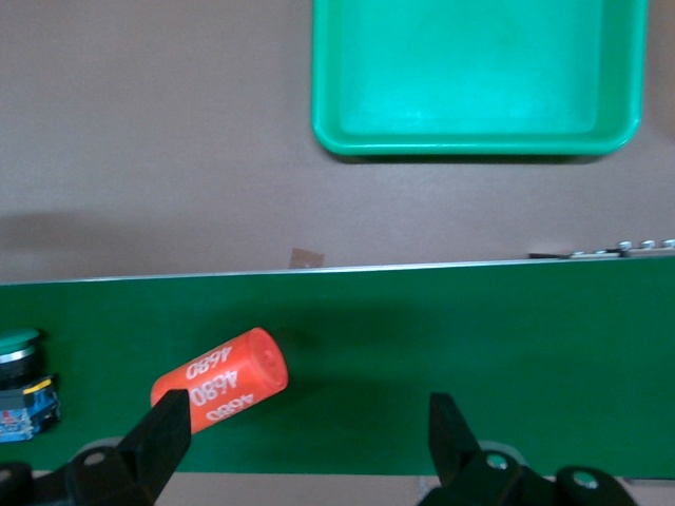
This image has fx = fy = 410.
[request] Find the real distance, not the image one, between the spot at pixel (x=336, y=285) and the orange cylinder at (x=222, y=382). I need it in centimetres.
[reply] That's roughly 10.1 cm.
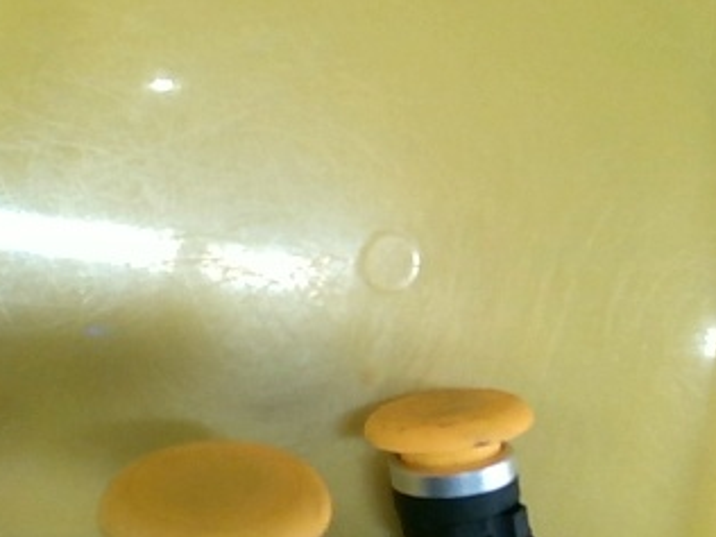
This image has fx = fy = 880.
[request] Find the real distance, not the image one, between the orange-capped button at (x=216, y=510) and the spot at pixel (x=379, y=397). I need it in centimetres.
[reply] That's roughly 8.4 cm.
